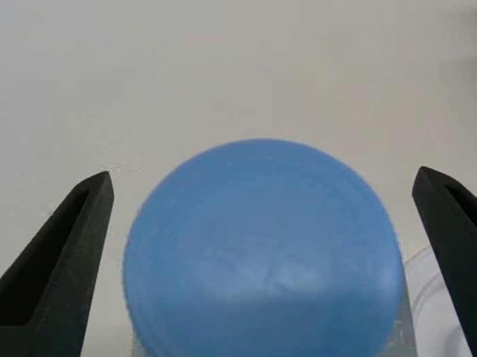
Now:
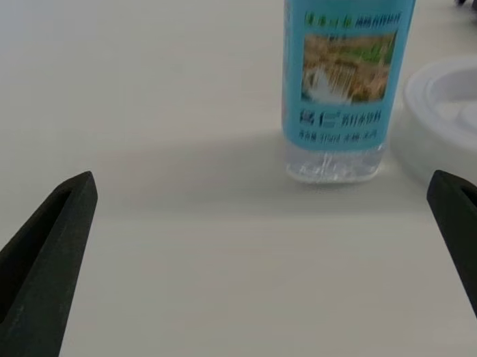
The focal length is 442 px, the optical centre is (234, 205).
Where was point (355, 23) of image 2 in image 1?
out of view
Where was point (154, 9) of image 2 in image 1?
[55, 12]
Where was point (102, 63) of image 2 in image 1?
out of view
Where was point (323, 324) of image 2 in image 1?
out of view
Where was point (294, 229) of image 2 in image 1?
out of view
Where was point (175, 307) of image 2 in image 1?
out of view
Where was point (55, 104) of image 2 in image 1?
out of view
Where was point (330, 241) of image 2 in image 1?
out of view
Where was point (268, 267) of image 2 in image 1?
out of view
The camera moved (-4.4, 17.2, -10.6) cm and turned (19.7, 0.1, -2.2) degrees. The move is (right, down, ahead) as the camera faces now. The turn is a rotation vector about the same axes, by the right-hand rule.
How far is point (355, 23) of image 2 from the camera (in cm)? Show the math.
In image 1: out of view, so can't triangulate
Depth ≈ 18.7 cm
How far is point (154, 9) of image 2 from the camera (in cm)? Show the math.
In image 1: (55, 12)
Lens distortion: small
With the camera's turn undone = (55, 12) rotated by (-19.7, -0.1, 2.2) degrees = (73, 169)
Disparity in y = 169 − 9 = 160 px
Pixels from centre = 169 − 205 = -36 px
Depth = (focal length × move down − pixels from centre × move ahead) / disparity = (442 × 17.2 − (-36) × (-10.6)) / 160 = (7602.4 − 381.6) / 160 = 7220.8 / 160 = 45.1 cm
